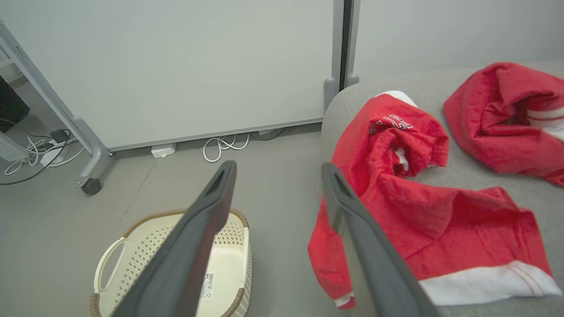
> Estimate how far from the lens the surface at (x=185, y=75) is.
Estimated at 0.711 m.
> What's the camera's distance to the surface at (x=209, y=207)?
That's 0.081 m.
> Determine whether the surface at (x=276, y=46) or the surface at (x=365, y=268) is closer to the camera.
The surface at (x=365, y=268), I think.
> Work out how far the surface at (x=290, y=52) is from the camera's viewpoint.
0.681 m, roughly.
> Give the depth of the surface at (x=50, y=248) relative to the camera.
Estimated at 0.654 m.
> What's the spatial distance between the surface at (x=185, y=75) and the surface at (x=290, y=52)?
It comes to 0.355 m.
